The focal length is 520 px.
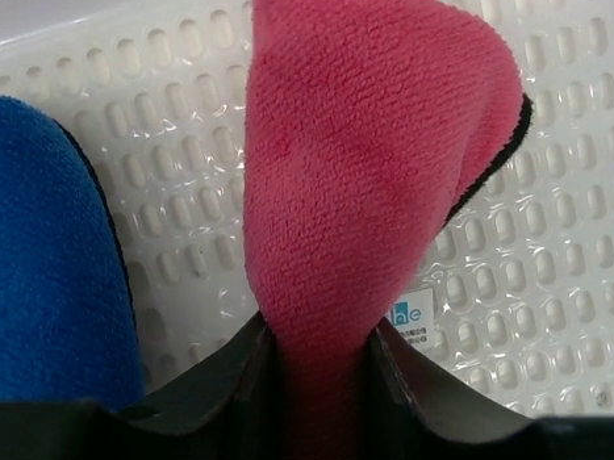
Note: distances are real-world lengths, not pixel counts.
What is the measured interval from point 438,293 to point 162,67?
0.365 feet

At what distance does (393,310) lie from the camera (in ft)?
0.550

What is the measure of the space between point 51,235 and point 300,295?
60 mm

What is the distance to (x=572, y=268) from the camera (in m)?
0.164

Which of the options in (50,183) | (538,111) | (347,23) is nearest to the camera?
(347,23)

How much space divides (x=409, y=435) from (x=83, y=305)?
0.091 meters

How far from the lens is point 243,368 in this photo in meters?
0.095

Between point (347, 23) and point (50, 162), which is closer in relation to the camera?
point (347, 23)

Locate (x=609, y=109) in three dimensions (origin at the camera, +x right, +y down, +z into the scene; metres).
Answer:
(0.094, -0.037, 0.158)

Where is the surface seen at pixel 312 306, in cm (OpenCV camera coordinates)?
(0.1, 1.6, 10.7)

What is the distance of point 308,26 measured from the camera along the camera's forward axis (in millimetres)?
98

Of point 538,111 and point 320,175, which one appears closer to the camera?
point 320,175

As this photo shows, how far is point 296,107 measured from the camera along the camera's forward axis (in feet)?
0.332

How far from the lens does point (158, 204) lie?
16.3cm

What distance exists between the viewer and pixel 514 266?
6.50 inches

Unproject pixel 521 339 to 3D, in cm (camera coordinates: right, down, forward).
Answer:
(7.1, 3.7, 16.8)

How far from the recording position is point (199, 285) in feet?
0.548

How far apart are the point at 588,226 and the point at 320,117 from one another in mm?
110

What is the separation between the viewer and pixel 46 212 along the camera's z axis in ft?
0.395

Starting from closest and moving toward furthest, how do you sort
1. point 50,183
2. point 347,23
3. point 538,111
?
point 347,23 → point 50,183 → point 538,111

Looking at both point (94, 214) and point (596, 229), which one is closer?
point (94, 214)

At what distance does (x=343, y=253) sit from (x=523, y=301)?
0.304 ft
